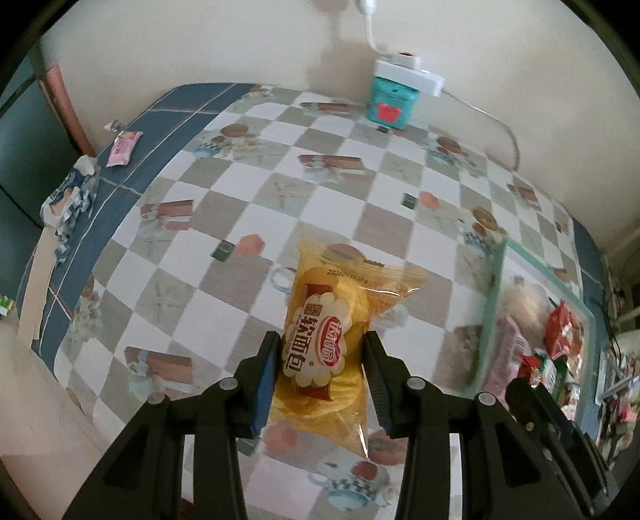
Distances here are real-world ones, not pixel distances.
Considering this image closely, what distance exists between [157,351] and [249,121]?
1.260ft

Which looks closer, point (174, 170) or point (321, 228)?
point (321, 228)

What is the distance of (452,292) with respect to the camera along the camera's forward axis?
25.7cm

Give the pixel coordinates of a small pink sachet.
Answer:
(122, 148)

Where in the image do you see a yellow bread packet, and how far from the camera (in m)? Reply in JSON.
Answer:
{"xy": [332, 340], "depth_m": 0.099}

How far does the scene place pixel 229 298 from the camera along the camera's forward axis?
0.240 meters

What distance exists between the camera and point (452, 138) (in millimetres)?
383

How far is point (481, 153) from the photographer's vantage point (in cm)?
37.4

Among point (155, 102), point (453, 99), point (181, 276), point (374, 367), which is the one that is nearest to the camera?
point (374, 367)

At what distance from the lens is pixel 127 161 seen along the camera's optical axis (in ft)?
1.006

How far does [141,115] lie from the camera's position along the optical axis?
15.45 inches

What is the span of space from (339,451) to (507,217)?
1.366ft

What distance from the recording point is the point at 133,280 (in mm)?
237

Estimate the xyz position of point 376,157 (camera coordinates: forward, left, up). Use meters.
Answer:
(0.337, -0.088, 0.179)

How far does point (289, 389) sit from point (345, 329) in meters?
0.036

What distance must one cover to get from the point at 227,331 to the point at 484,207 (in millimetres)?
399

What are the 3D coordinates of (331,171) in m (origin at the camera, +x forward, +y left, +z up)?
(0.316, -0.017, 0.142)

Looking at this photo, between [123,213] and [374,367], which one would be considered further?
[123,213]

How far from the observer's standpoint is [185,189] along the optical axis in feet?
0.963
